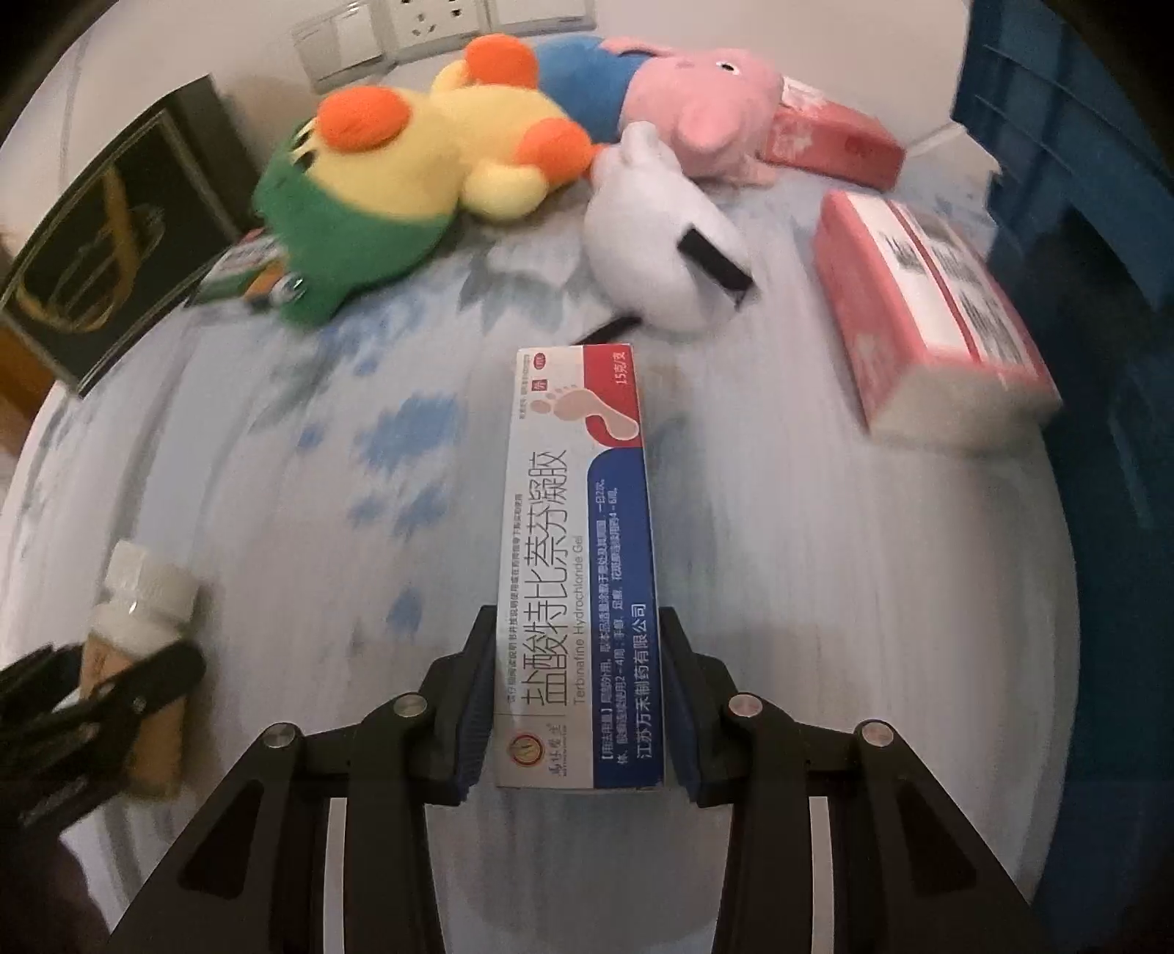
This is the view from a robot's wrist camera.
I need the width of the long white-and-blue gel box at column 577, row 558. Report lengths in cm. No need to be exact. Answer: Just about 4 centimetres.
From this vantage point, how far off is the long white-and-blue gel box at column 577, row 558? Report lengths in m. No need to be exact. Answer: 0.11 metres, roughly.
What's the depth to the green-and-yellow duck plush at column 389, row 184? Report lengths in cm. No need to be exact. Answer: I'd estimate 15 centimetres.
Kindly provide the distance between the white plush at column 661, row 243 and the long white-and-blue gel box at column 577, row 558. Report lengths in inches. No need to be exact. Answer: Around 4 inches.
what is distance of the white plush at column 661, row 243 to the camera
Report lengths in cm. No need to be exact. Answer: The depth is 13 centimetres.
